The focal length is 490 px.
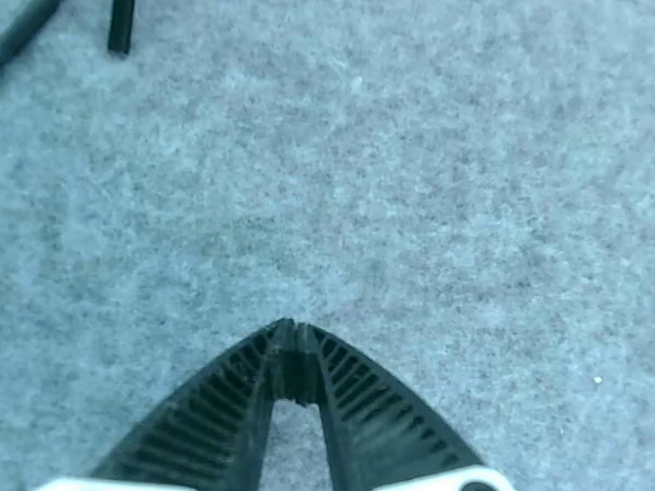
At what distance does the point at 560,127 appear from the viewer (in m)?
0.145

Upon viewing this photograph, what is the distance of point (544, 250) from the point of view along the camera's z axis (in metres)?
0.140

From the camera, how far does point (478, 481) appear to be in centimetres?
7.5

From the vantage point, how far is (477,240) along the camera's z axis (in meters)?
0.138

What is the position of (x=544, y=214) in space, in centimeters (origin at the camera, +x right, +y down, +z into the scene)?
(6.2, -0.9, 14.1)

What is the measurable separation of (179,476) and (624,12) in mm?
175

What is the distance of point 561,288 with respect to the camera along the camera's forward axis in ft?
0.455

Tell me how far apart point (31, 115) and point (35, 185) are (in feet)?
0.061

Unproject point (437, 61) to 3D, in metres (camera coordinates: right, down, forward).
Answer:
(0.032, -0.053, 0.143)

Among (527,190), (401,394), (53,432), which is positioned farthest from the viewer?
(527,190)

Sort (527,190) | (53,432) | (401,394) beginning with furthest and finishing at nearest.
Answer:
(527,190) → (53,432) → (401,394)

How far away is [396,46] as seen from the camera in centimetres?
14.2

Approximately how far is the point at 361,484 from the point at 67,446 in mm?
81

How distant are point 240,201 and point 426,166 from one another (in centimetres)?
5.2

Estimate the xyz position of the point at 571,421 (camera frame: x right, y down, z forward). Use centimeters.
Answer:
(6.7, 4.8, 13.5)

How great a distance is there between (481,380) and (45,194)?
4.86 inches

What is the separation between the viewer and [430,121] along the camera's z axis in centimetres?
14.1

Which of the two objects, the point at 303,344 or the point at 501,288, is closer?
the point at 303,344

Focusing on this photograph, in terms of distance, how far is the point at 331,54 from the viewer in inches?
5.51

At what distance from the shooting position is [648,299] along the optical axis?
5.57 inches

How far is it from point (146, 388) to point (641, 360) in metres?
0.135

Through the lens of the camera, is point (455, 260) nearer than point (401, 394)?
No
